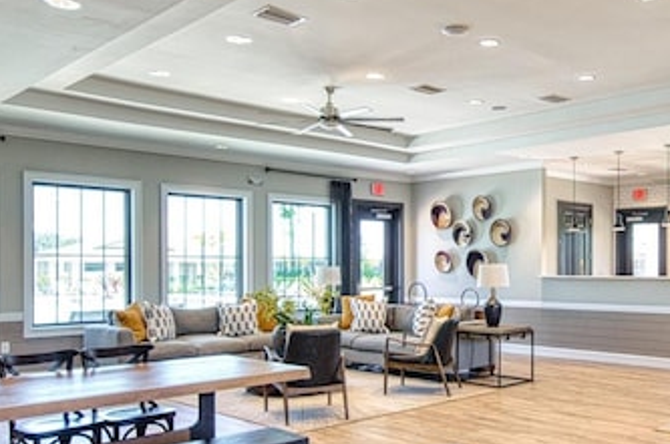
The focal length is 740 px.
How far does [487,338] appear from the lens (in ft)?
26.3

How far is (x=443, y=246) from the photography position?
11827 mm

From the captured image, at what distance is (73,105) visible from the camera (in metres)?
7.84

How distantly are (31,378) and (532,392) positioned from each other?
4973 millimetres

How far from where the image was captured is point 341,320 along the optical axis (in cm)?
951

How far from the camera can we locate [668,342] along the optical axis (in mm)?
8700

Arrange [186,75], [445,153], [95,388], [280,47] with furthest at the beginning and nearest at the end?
[445,153] > [186,75] > [280,47] > [95,388]

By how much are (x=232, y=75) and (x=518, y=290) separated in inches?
221

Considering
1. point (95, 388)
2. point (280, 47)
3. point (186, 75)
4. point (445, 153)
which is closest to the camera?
point (95, 388)

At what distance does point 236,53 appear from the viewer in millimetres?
6317

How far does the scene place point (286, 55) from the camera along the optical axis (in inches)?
249

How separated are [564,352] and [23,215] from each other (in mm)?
6898

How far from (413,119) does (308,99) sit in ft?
5.48

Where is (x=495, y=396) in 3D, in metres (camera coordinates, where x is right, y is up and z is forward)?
(1.59, -1.72, 7.15)

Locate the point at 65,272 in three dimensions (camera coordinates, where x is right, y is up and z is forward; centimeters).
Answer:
(-302, -57, 902)

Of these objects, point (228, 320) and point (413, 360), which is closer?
point (413, 360)

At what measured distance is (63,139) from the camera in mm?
8910

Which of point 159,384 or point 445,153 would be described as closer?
point 159,384

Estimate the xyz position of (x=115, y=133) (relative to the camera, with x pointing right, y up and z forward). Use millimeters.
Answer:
(-2462, 1022, 8917)

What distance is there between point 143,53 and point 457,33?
270 cm

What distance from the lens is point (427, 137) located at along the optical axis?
1029cm

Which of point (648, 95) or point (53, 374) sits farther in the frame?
point (648, 95)

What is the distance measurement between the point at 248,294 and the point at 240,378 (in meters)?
6.11
